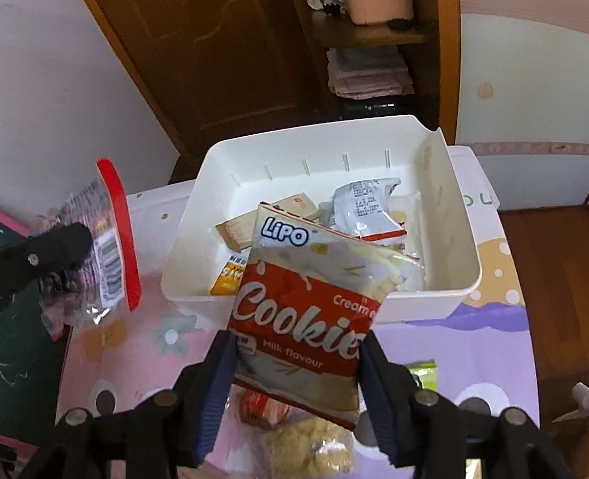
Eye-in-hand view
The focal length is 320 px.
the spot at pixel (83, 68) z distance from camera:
95.3 centimeters
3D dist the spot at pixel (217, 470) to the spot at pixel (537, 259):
120.4 centimeters
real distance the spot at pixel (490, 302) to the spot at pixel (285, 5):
128.6 centimeters
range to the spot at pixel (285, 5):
102.0 centimeters
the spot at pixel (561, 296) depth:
81.2 centimeters
